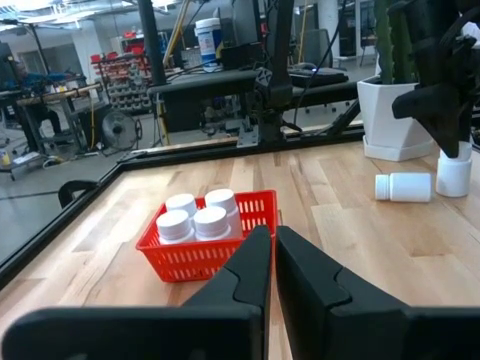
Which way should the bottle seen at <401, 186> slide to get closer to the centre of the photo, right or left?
left
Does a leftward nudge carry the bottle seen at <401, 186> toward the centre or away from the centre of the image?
toward the centre
